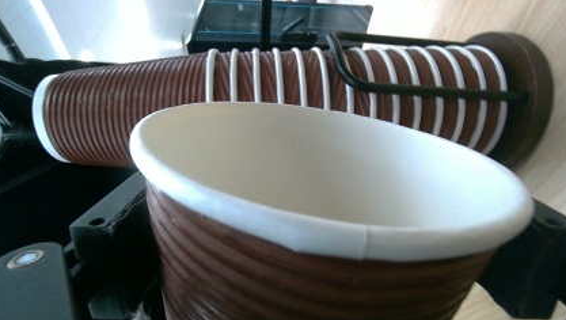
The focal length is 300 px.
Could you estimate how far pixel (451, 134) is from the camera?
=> I'd estimate 0.188 m.
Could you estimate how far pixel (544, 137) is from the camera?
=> I'd estimate 0.181 m.
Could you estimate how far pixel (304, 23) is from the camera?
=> I'd estimate 1.782 m.
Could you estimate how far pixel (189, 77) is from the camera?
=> I'd estimate 0.175 m.
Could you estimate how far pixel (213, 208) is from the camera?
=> I'd estimate 0.048 m.
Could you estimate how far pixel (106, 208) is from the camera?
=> I'd estimate 0.069 m.
